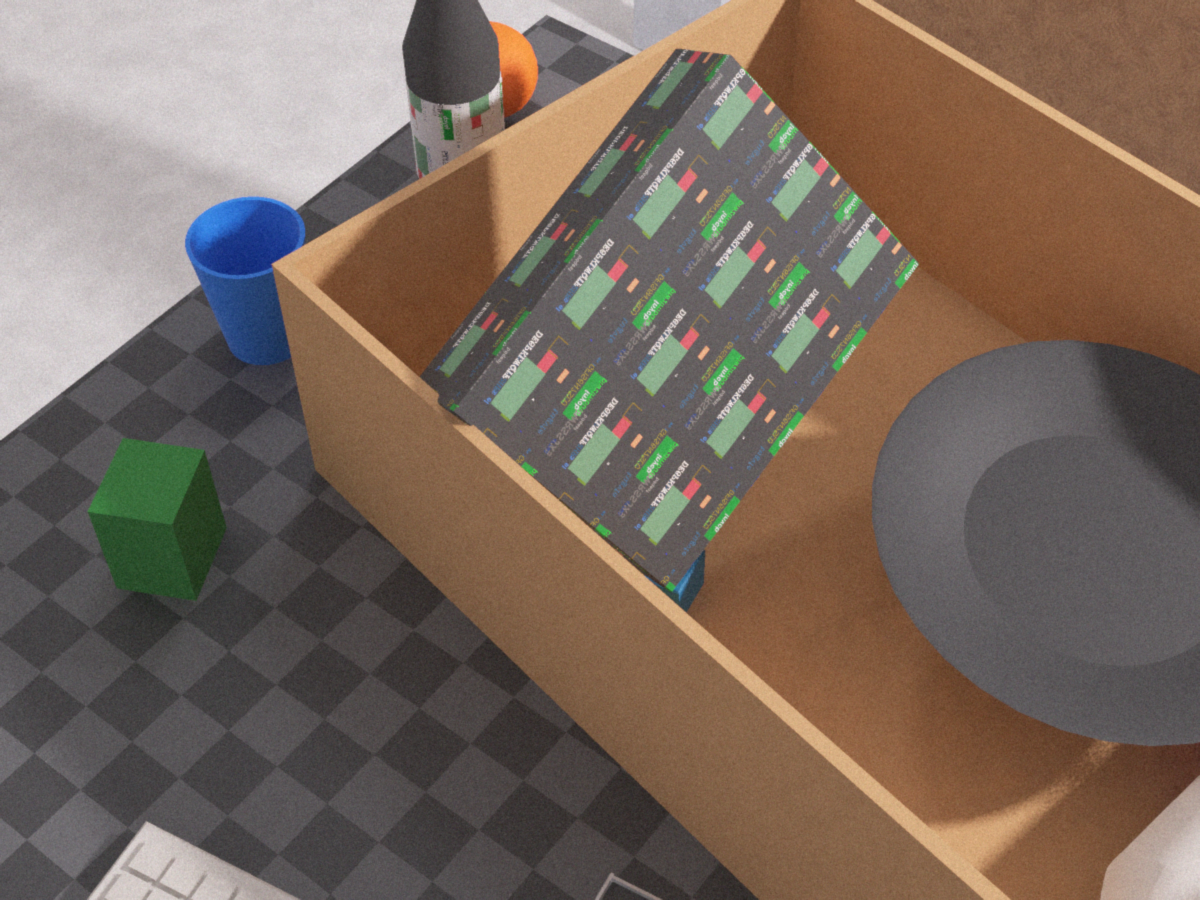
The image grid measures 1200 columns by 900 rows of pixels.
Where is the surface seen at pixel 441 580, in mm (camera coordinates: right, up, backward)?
(-89, -73, -986)

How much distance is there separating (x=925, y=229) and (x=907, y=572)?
31.8cm

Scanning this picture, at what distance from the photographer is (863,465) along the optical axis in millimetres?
1048

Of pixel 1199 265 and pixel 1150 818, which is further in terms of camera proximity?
pixel 1199 265

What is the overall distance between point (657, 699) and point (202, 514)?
0.986 ft

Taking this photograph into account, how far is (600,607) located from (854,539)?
0.23 metres

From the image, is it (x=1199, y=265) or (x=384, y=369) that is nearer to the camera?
(x=384, y=369)

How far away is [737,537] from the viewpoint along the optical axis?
3.330 feet

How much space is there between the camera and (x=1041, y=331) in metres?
1.10

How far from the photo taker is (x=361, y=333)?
892mm

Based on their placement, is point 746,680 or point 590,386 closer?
point 746,680

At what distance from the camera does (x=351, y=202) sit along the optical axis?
1206mm

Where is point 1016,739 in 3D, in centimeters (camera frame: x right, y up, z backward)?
(21.9, -15.2, -92.8)

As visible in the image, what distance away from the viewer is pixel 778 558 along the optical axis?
1.00 m

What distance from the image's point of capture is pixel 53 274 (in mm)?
2275

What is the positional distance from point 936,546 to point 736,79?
0.849 ft

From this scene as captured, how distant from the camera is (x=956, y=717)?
937 mm
